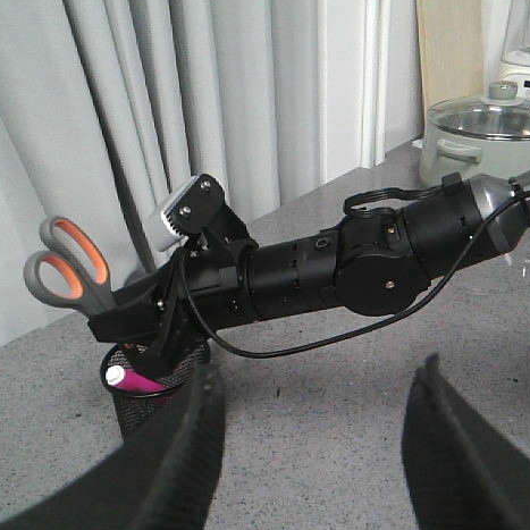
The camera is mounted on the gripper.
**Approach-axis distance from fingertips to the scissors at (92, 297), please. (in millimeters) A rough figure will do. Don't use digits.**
two hundred ninety-two millimetres

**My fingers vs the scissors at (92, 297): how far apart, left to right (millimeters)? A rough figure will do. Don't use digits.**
left one hundred sixty-eight millimetres

